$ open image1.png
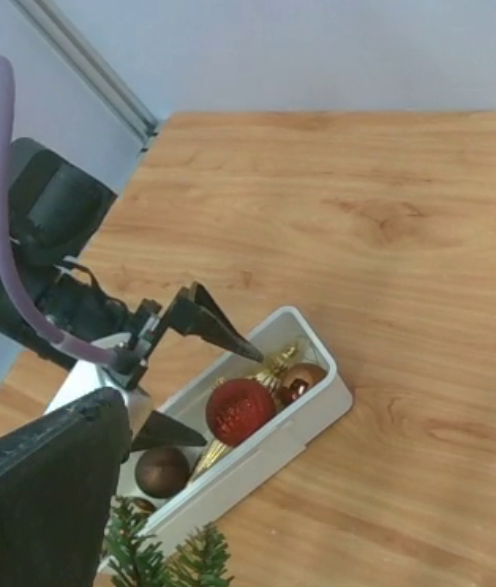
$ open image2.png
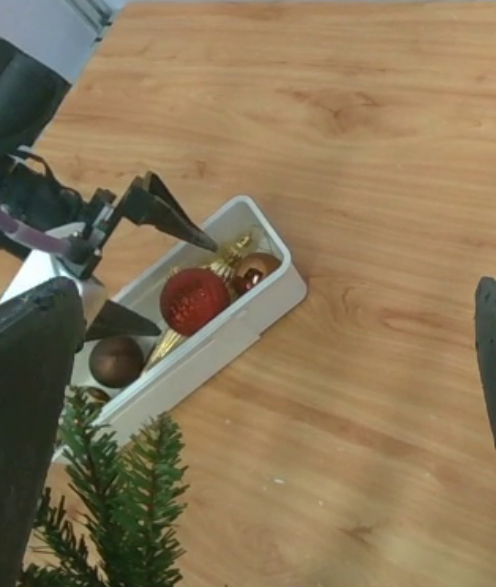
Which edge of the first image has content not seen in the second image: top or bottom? top
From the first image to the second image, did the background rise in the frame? yes
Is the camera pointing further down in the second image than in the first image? yes
